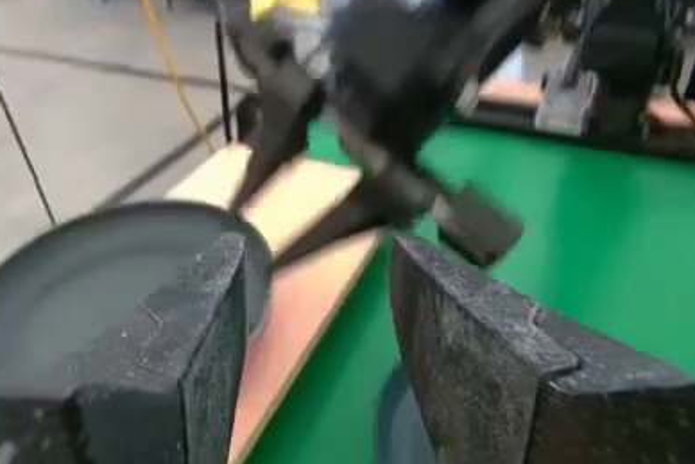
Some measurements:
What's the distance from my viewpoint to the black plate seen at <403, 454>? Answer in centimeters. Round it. 35
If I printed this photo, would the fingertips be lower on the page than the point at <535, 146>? yes
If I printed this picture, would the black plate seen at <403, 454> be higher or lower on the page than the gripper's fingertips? lower
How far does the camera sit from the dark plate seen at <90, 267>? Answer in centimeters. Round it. 42
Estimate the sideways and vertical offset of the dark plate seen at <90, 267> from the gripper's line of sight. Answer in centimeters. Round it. left by 14, then down by 16
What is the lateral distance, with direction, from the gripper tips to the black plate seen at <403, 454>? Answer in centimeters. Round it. right by 7
